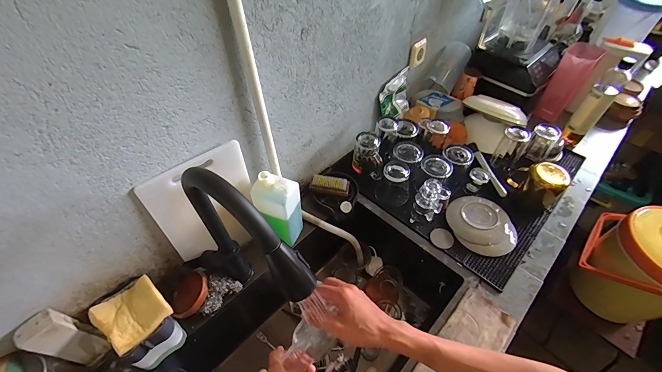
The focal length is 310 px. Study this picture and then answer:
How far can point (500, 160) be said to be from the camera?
0.953 meters

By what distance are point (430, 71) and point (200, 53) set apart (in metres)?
0.913

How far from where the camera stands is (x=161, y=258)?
2.120 ft

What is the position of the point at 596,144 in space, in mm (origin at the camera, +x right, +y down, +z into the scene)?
(913, -141, 1052)

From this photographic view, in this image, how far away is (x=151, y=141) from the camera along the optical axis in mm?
488

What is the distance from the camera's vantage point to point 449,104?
3.420ft

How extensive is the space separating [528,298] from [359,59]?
696 millimetres

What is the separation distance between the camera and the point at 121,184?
48.8 centimetres

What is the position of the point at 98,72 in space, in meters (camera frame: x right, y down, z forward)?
(-0.293, -0.143, 0.387)

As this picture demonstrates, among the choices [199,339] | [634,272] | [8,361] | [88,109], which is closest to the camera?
[88,109]

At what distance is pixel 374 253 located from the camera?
0.932 meters

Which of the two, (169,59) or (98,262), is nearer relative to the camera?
(169,59)

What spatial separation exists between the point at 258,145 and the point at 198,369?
21.80 inches

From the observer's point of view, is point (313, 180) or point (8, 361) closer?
point (8, 361)

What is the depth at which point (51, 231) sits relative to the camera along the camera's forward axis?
1.471 feet

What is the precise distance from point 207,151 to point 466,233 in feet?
2.088

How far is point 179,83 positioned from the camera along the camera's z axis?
1.543 feet

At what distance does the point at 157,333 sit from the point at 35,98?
0.413m

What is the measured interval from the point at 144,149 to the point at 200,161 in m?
0.093

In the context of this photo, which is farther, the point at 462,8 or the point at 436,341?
the point at 462,8

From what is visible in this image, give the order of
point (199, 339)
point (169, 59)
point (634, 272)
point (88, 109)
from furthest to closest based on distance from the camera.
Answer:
1. point (634, 272)
2. point (199, 339)
3. point (169, 59)
4. point (88, 109)

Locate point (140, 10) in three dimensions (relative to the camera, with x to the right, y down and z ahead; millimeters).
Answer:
(-239, -221, 386)

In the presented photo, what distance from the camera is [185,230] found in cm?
61.6
